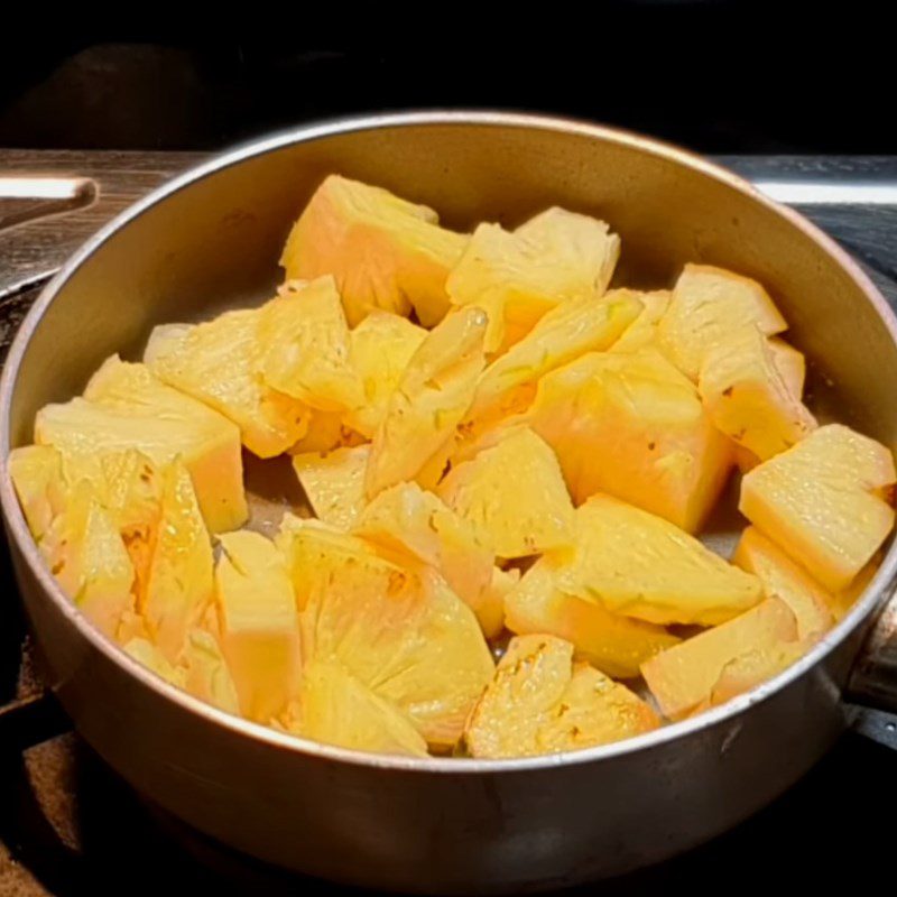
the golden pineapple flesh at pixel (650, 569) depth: 50.4 centimeters
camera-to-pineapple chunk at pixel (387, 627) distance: 48.4 centimeters
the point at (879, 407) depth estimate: 54.5 centimeters
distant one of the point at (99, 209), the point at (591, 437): the point at (99, 209)
